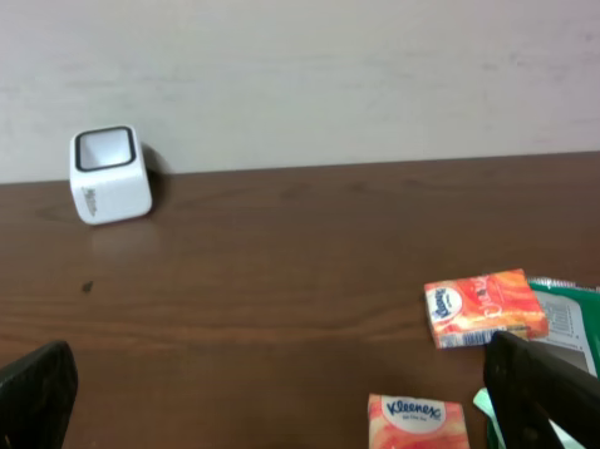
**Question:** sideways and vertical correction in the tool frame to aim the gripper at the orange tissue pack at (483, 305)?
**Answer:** right by 15.1 cm; down by 10.3 cm

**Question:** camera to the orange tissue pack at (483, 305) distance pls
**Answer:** 29.1 cm

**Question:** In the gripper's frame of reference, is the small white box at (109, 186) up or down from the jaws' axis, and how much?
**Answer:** down by 8.8 cm

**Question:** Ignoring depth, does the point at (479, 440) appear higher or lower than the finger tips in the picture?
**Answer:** lower

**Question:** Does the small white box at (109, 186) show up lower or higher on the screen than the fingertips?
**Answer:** higher

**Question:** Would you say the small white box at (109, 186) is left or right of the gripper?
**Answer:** left

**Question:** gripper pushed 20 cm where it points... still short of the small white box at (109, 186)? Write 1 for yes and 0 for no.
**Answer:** 1

